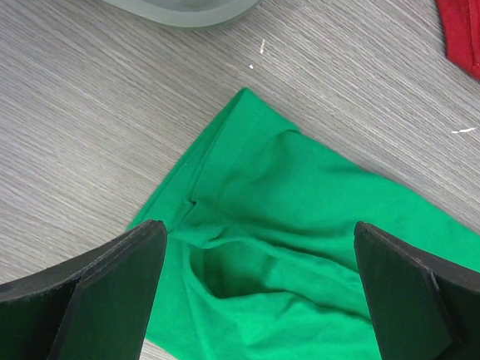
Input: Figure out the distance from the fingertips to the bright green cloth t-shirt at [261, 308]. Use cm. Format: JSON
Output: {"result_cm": 13.3}
